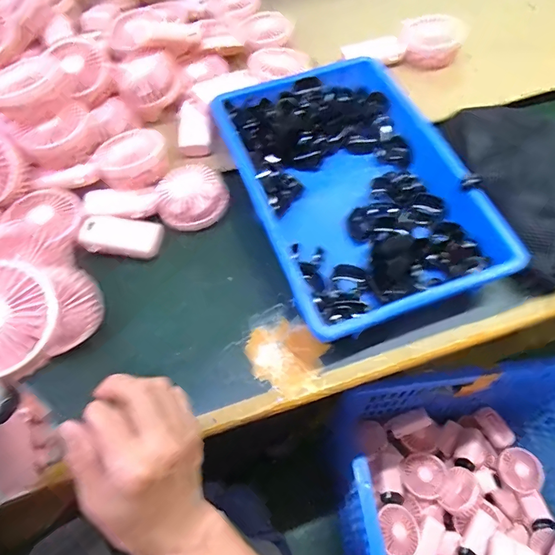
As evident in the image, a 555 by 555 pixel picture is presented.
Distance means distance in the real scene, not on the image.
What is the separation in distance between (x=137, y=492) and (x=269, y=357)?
21.1 centimetres

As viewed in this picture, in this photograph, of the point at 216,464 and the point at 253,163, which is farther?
the point at 216,464

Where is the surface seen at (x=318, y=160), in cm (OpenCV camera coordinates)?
(5.5, -15.9, 56.6)

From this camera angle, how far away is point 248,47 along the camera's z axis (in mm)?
652

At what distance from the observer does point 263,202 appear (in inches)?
20.41

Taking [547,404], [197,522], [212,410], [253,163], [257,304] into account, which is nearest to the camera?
[197,522]

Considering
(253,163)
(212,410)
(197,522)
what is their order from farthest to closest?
1. (253,163)
2. (212,410)
3. (197,522)

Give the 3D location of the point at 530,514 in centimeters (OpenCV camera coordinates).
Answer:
(53.3, 50.0, 88.1)

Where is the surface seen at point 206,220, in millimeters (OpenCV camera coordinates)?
(-92, -73, 537)

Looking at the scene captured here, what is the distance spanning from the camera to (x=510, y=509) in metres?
0.906

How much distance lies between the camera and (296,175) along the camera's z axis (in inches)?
21.75

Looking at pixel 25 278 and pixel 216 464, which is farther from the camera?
pixel 216 464

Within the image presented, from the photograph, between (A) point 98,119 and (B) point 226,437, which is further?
(B) point 226,437

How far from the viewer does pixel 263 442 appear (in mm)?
909

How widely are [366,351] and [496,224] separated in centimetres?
20.3

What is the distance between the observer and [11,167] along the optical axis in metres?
0.495

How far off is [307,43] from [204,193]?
0.755 metres

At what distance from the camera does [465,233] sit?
482 millimetres

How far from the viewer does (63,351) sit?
0.436 meters

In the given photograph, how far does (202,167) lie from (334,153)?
0.594ft

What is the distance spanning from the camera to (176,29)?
623 mm

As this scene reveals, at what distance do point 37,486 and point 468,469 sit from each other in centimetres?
79.2

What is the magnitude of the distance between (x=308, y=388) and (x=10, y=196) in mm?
428
